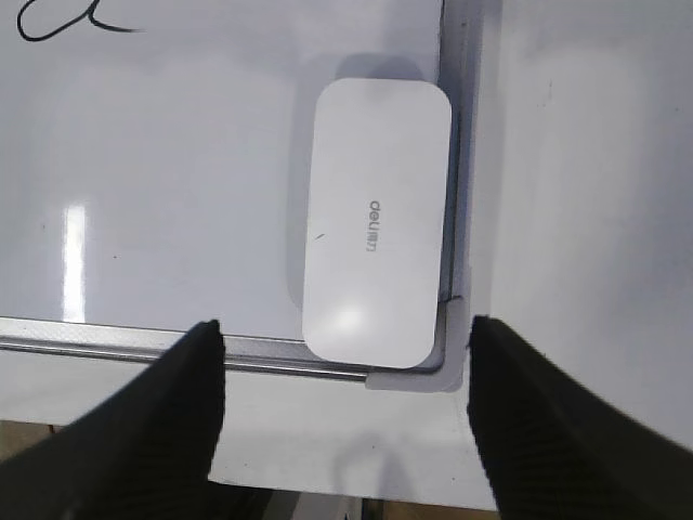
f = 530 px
Please tell me whether the white eraser at column 376, row 222 or the point at column 230, row 169 is farther from the camera.
A) the white eraser at column 376, row 222 B) the point at column 230, row 169
B) the point at column 230, row 169
Distance of the point at column 379, row 68 from the lens?
A) 268 millimetres B) 149 millimetres
A) 268 millimetres
From where this photo was taken, how far away is the point at column 617, row 367?
A) 272 millimetres B) 191 millimetres
A) 272 millimetres
What's the distance from my viewpoint to the point at column 415, row 16?
A) 264 millimetres B) 123 millimetres
A) 264 millimetres
How far is the point at column 511, row 285 located from the white eraser at column 376, row 222?
A) 31 millimetres B) 44 millimetres C) 86 millimetres D) 62 millimetres
C) 86 millimetres
Depth to the point at column 449, row 491, please.
A) 592 millimetres B) 288 millimetres
B) 288 millimetres
Could you estimate how far the point at column 511, row 285 is from the camera?
A) 147 millimetres B) 276 millimetres
B) 276 millimetres
